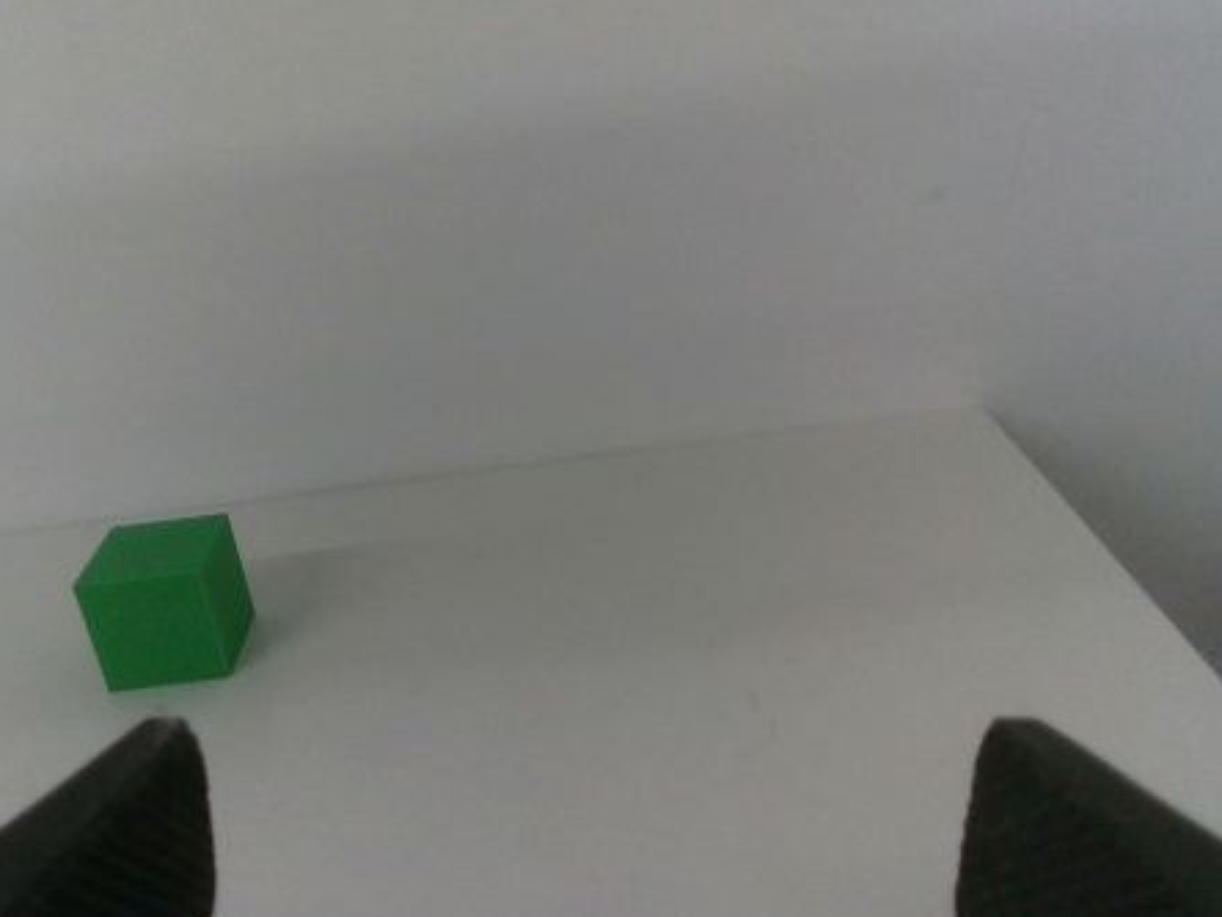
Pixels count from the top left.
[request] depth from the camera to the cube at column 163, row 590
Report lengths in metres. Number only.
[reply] 0.487
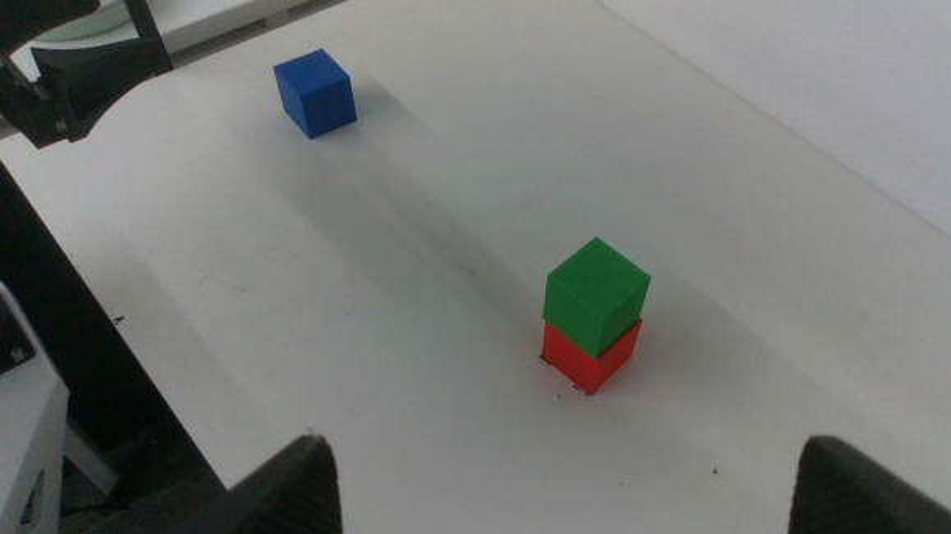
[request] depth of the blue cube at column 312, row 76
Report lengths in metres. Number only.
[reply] 0.656
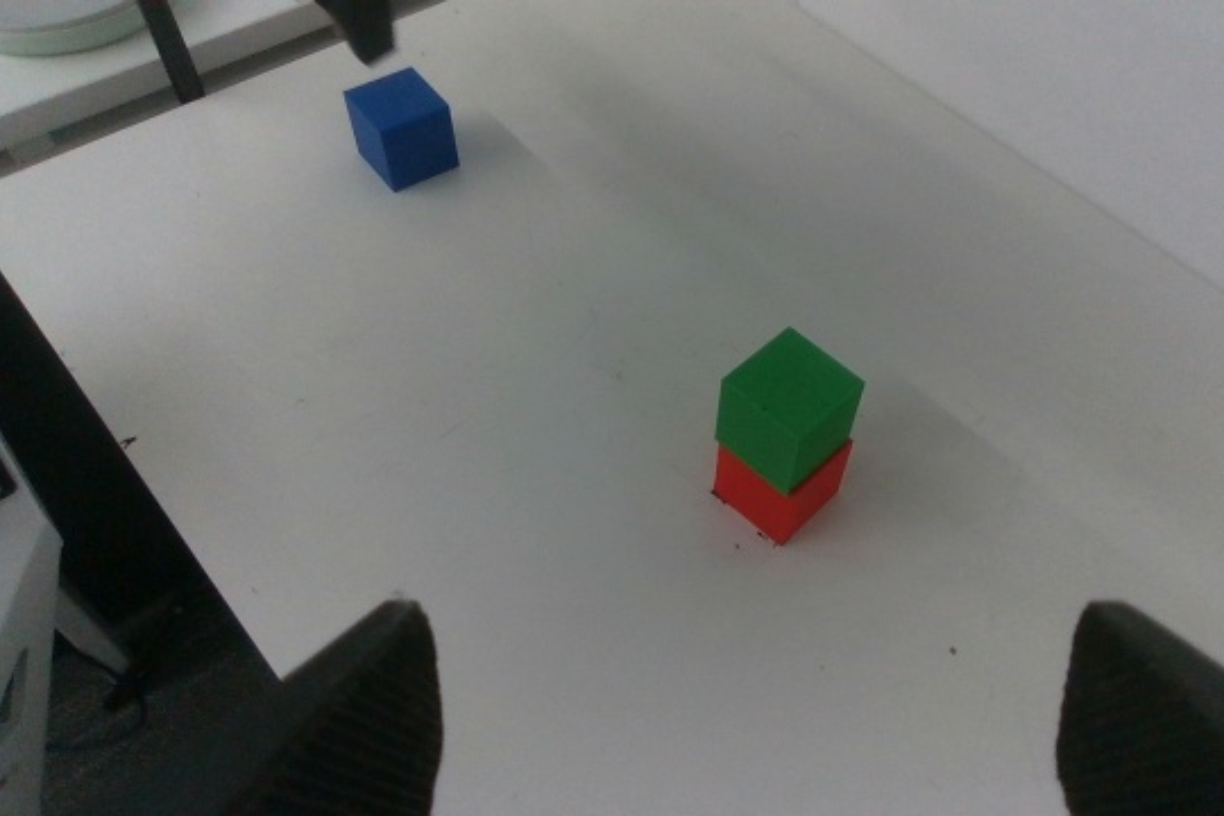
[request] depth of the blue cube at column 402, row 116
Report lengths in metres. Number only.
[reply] 0.649
